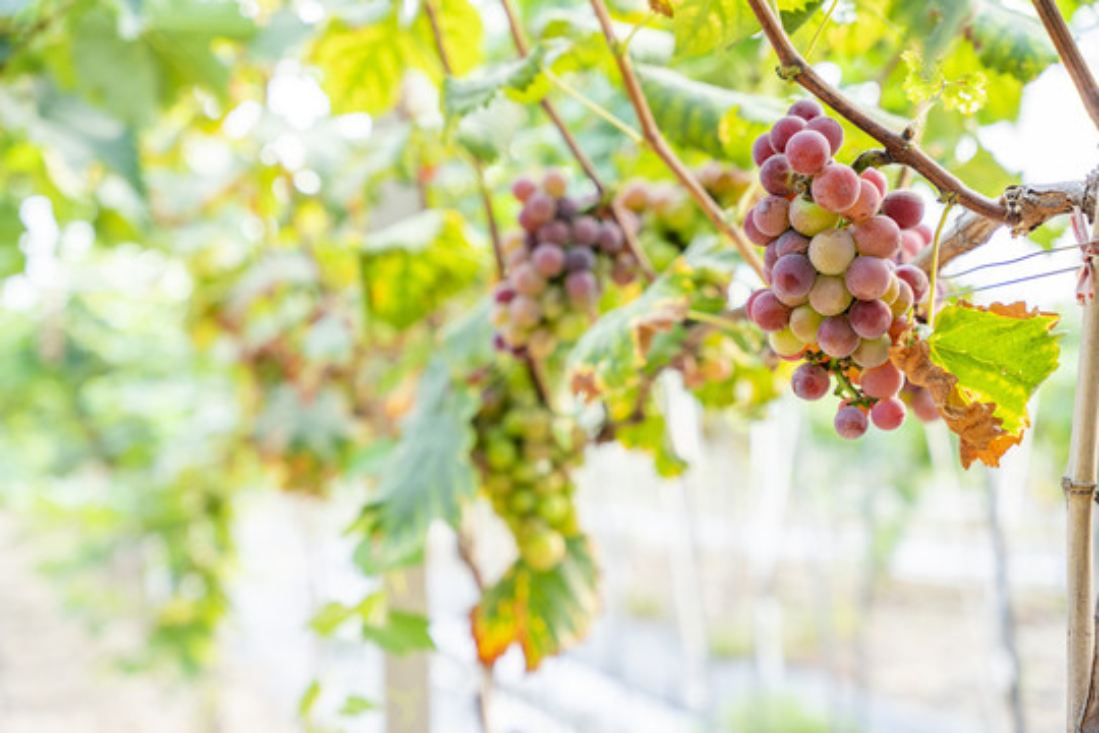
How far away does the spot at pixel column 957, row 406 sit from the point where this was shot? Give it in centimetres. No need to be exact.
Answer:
55 cm
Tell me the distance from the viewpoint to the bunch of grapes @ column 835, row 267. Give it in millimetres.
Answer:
527 mm
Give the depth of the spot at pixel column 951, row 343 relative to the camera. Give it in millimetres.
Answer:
547 mm
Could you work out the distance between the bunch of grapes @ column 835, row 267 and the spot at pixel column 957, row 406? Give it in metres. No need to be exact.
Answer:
0.11 m
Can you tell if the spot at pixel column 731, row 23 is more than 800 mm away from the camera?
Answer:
no
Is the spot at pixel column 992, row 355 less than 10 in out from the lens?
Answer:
no
